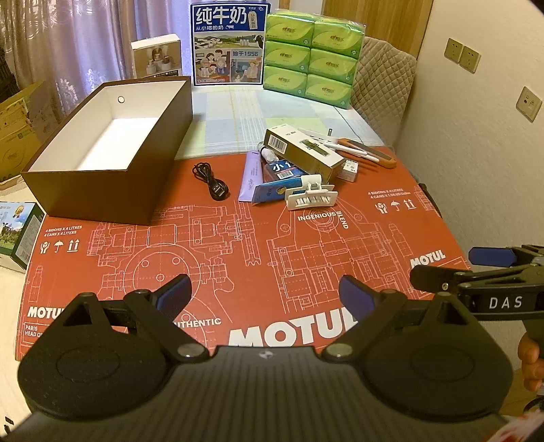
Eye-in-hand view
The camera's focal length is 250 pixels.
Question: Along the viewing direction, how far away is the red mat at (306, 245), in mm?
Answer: About 379 mm.

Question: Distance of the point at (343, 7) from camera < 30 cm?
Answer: No

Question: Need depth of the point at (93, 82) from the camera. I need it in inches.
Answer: Depth: 49.3 in.

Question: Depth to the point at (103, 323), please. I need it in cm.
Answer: Around 6.4 cm.

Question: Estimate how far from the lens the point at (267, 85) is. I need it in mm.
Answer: Close to 706 mm.

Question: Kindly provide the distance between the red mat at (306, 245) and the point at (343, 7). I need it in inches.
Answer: Close to 32.9 in.

